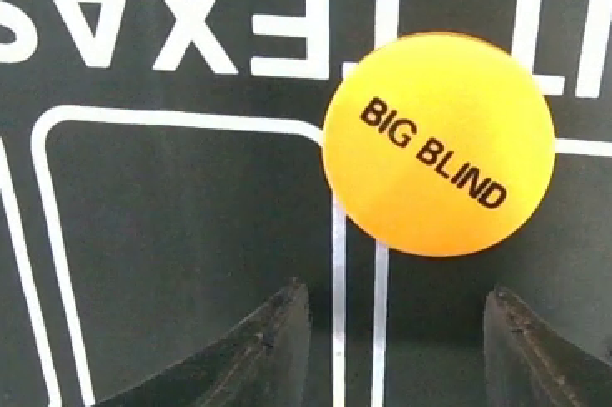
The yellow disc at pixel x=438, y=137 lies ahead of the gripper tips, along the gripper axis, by 1.6 centimetres.
